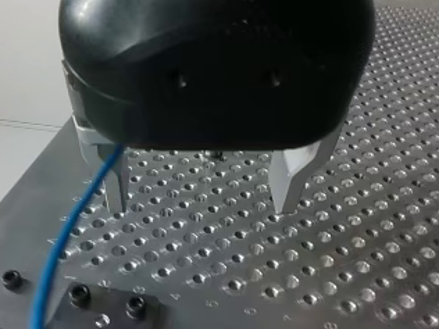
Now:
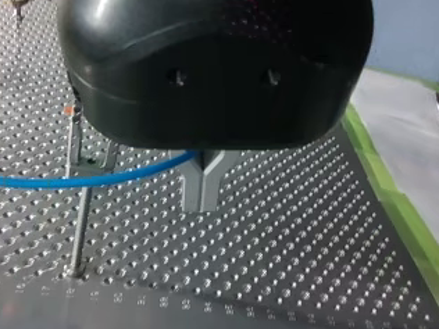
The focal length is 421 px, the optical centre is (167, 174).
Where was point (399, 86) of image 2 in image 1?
out of view
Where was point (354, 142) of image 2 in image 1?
out of view
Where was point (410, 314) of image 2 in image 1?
out of view
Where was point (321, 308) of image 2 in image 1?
out of view
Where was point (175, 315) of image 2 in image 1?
out of view
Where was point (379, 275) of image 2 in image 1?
out of view
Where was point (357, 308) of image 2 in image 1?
out of view
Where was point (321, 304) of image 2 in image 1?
out of view
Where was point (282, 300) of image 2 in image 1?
out of view
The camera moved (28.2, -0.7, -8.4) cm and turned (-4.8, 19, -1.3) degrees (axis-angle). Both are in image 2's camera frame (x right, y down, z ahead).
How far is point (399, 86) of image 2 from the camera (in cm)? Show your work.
Match in image 1: out of view, so can't triangulate
Depth ≈ 89.4 cm
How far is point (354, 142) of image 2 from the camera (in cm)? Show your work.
Match in image 1: out of view, so can't triangulate
Depth ≈ 66.1 cm
